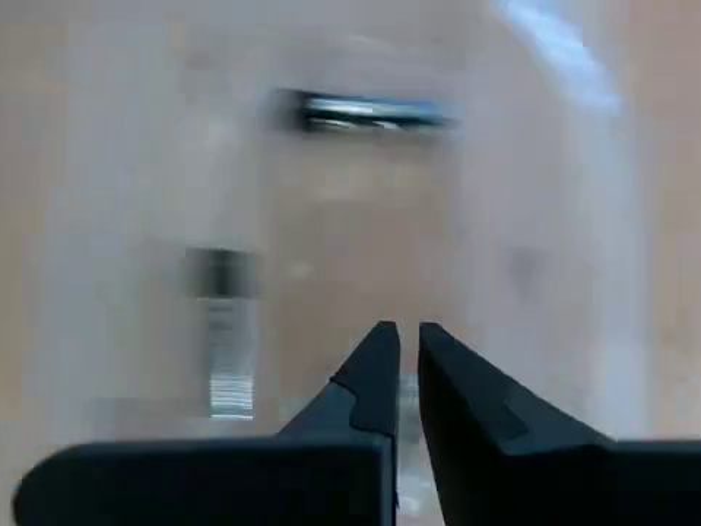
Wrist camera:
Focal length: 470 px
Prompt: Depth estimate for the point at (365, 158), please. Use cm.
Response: Looks like 12.7 cm.

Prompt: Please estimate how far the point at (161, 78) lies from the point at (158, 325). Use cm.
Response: My estimate is 6.4 cm.

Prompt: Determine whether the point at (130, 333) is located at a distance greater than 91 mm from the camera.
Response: yes

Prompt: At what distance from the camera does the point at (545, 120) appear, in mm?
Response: The camera is 128 mm from the point at (545, 120).

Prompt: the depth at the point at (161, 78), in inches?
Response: 4.9 in from the camera.

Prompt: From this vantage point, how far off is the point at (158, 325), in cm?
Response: It's about 12.7 cm away.

